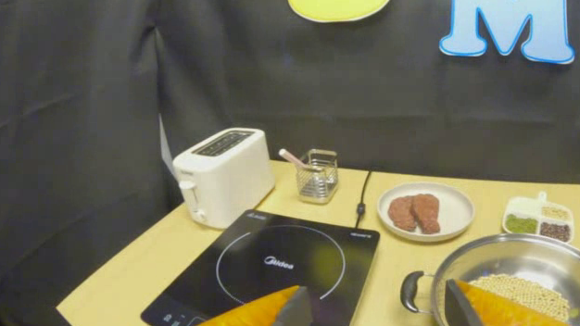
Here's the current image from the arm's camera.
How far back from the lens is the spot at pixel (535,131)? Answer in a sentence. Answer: The estimated depth of the spot at pixel (535,131) from the camera is 59.5 cm.
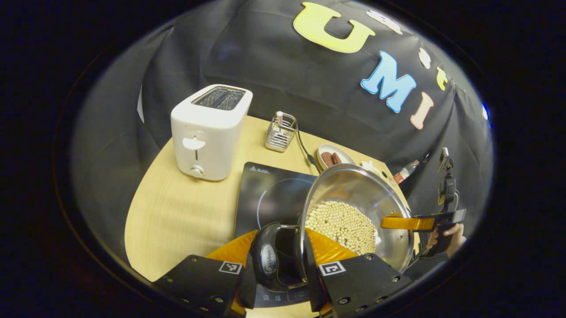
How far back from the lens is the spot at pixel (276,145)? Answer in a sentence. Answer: The estimated depth of the spot at pixel (276,145) from the camera is 46.2 cm.
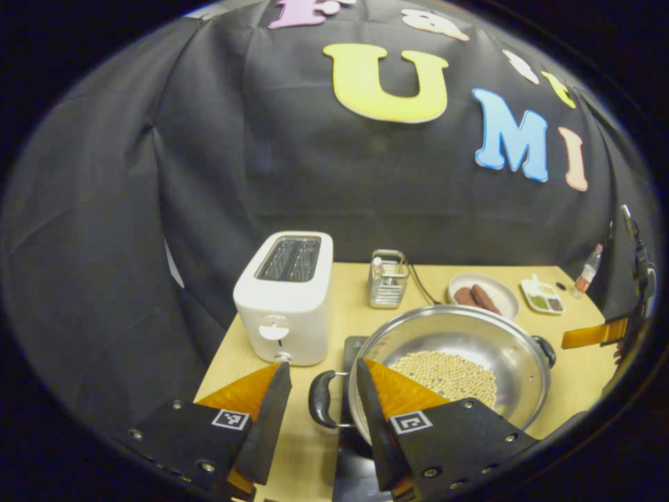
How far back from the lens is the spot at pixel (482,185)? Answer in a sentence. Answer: The estimated depth of the spot at pixel (482,185) from the camera is 56.4 cm.
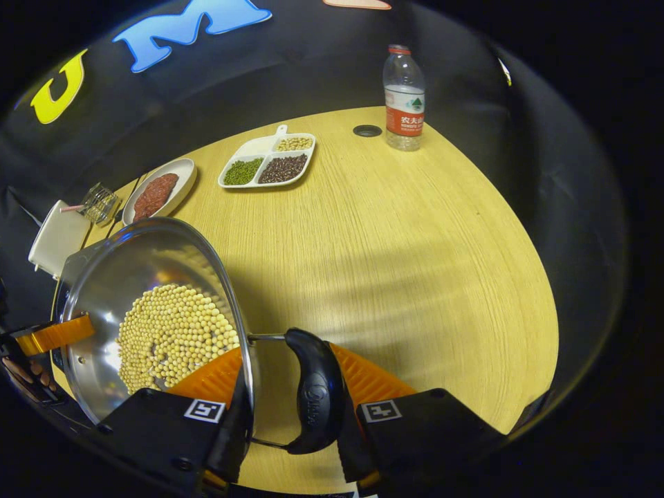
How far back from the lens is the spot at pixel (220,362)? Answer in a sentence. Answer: The estimated depth of the spot at pixel (220,362) from the camera is 9.5 cm.
